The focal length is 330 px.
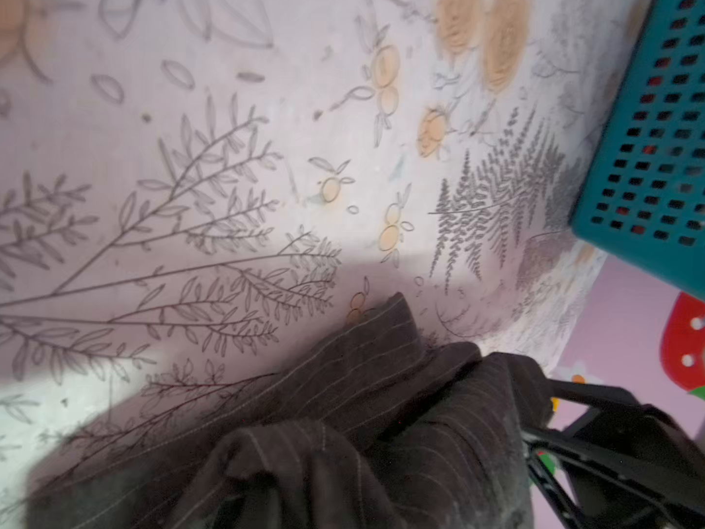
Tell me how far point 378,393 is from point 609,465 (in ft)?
0.458

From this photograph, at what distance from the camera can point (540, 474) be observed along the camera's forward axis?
8.85 inches

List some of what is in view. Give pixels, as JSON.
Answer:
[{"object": "teal basket", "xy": [695, 126]}, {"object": "cloth", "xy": [375, 432]}]

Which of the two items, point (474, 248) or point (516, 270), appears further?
point (516, 270)

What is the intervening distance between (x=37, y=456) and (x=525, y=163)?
10.42 inches

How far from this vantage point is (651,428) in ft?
0.749

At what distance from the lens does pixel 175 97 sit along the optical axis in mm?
73

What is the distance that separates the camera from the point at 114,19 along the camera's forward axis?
2.39 inches

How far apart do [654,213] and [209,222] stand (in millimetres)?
319

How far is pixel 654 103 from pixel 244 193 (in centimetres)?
31.5

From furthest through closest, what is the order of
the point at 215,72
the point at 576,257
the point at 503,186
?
the point at 576,257
the point at 503,186
the point at 215,72

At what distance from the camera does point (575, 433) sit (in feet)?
0.760

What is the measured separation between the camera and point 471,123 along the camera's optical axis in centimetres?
16.9

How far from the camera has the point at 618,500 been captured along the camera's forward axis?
201 millimetres

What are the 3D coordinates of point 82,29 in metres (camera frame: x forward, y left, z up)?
(0.057, 0.052, 0.043)

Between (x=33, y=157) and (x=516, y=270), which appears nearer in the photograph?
(x=33, y=157)

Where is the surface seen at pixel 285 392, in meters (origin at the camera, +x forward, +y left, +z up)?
(0.127, 0.027, -0.048)

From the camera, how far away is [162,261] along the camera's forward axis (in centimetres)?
8.1
